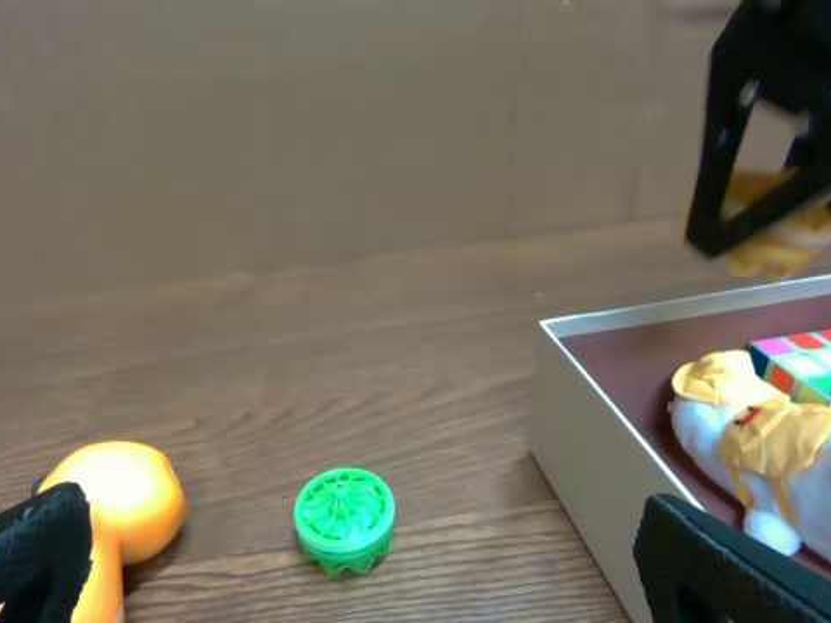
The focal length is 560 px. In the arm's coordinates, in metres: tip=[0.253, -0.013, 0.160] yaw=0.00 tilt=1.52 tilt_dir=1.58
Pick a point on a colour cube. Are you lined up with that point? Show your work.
Colour cube: at (805, 362)
Going straight down, the gripper lands: below the picture
Error right in the picture ≈ 0.230 m
Error up in the picture ≈ 0.185 m
Picture right, in the arm's axes = (cos(yaw), sin(yaw)) = (cos(0.00), sin(0.00)) = (1.000, 0.000)
Picture up, in the arm's axes = (-sin(yaw), cos(yaw)) = (0.000, 1.000)
Move = error right × picture right + error up × picture up = 0.230 × (1.000, 0.000) + 0.185 × (0.000, 1.000) = (0.230, 0.185) m
New position = tip + move = (0.253, -0.013) + (0.230, 0.185) = (0.483, 0.172) m
Distance to move = √(0.230² + 0.185²) = 0.295 m
Lined up (within 0.02 m)? 0.295 ≥ 0.02, so no
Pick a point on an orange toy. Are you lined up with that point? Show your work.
Orange toy: at (120, 469)
Going straight down, the gripper lands: below the picture
Error right in the picture ≈ -0.129 m
Error up in the picture ≈ 0.136 m
Picture right, in the arm's axes = (cos(yaw), sin(yaw)) = (cos(0.00), sin(0.00)) = (1.000, 0.000)
Picture up, in the arm's axes = (-sin(yaw), cos(yaw)) = (0.000, 1.000)
Move = error right × picture right + error up × picture up = -0.129 × (1.000, 0.000) + 0.136 × (0.000, 1.000) = (-0.129, 0.136) m
New position = tip + move = (0.253, -0.013) + (-0.129, 0.136) = (0.124, 0.123) m
Distance to move = √((-0.129)² + 0.136²) = 0.187 m
Lined up (within 0.02 m)? 0.187 ≥ 0.02, so no
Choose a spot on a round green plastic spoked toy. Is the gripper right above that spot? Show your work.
Round green plastic spoked toy: at (343, 502)
Going straight down, the gripper lands: below the picture
Error right in the picture ≈ -0.022 m
Error up in the picture ≈ 0.138 m
Picture right, in the arm's axes = (cos(yaw), sin(yaw)) = (cos(0.00), sin(0.00)) = (1.000, 0.000)
Picture up, in the arm's axes = (-sin(yaw), cos(yaw)) = (0.000, 1.000)
Move = error right × picture right + error up × picture up = -0.022 × (1.000, 0.000) + 0.138 × (0.000, 1.000) = (-0.022, 0.138) m
New position = tip + move = (0.253, -0.013) + (-0.022, 0.138) = (0.231, 0.125) m
Distance to move = √((-0.022)² + 0.138²) = 0.140 m
Lined up (within 0.02 m)? 0.140 ≥ 0.02, so no
